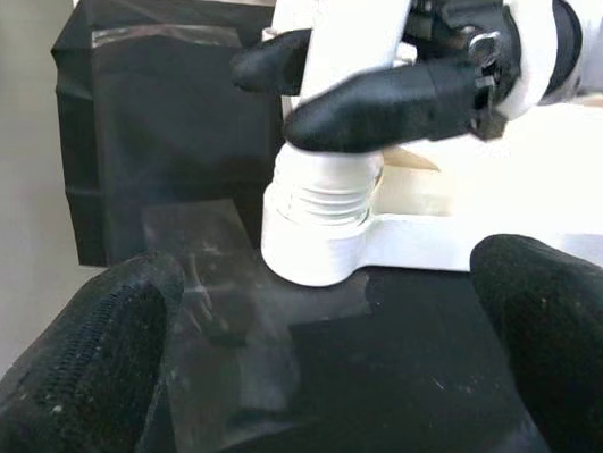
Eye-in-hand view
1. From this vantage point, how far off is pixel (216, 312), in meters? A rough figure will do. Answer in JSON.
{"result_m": 0.22}
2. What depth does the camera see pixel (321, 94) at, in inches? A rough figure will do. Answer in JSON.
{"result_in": 6}
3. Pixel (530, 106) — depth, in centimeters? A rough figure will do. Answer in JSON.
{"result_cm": 17}
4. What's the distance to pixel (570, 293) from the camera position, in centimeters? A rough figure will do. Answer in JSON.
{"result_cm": 7}
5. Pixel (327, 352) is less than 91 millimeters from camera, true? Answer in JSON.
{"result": false}
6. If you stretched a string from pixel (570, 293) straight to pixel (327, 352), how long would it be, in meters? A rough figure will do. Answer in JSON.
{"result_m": 0.15}
